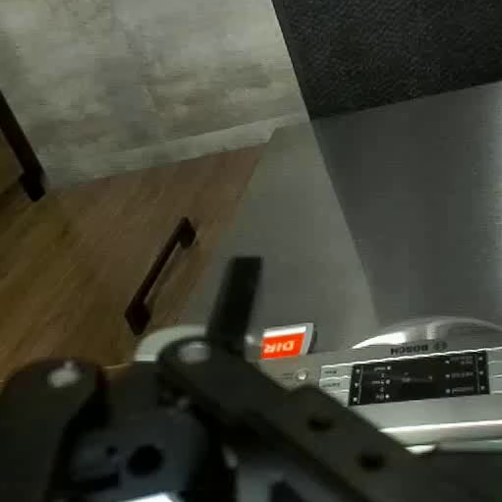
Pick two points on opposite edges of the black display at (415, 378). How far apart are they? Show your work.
Physical size ≈ 11.7 cm
Edges: (350, 384), (486, 372)
Size in pixels = √((486 - 350)² + (384 - 372)²) = 137 px
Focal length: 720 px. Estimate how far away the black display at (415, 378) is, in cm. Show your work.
Distance from the camera = focal length · physical size / size in pixels = 720 · 11.7 / 137 = 61.5 cm
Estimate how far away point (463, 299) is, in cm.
70.9
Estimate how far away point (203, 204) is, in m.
1.136
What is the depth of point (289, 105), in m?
1.340
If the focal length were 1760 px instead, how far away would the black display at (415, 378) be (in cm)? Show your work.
Distance from the camera = focal length · physical size / size in pixels = 1760 · 11.7 / 137 = 150.3 cm
